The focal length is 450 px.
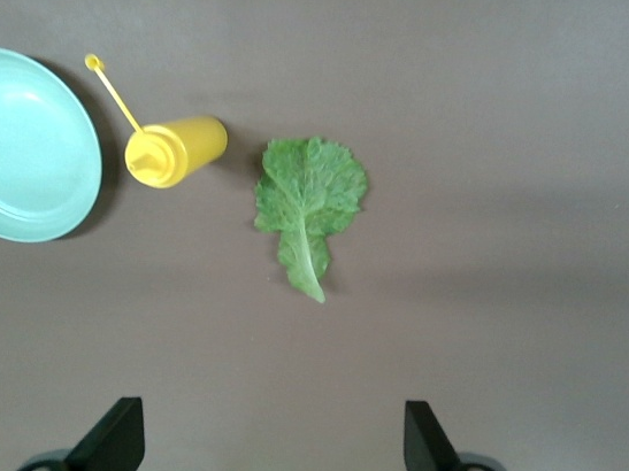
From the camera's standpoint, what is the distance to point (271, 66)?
443 millimetres

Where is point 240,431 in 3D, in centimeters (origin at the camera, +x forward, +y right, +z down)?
(58.2, -9.8, 26.2)

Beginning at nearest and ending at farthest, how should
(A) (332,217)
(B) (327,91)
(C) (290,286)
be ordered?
(B) (327,91) → (A) (332,217) → (C) (290,286)

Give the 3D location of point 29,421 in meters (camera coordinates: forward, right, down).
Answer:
(0.597, -0.395, 0.257)

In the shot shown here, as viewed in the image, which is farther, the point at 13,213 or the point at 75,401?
the point at 75,401

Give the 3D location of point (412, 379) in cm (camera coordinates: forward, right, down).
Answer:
(54.1, 12.0, 17.7)

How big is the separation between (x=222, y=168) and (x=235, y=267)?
114 mm

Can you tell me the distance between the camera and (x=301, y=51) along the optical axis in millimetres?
438

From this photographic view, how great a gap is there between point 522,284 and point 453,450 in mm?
426

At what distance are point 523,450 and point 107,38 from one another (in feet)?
2.24

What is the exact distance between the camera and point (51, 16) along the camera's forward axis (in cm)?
44.1

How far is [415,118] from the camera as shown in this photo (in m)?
0.45

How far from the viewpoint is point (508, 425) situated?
0.55 m

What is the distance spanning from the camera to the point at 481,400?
1.786 feet

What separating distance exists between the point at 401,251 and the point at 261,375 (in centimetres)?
23.5

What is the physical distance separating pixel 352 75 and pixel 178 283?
30.1 cm

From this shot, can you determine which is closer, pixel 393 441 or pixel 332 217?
pixel 332 217

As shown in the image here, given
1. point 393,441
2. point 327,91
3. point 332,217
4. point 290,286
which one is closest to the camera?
point 327,91

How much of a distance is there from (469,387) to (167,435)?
1.324 feet

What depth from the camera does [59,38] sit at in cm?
44.6

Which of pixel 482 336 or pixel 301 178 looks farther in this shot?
pixel 482 336

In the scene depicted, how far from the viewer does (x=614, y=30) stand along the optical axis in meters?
0.42

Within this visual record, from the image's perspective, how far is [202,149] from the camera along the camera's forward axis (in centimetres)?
38.5
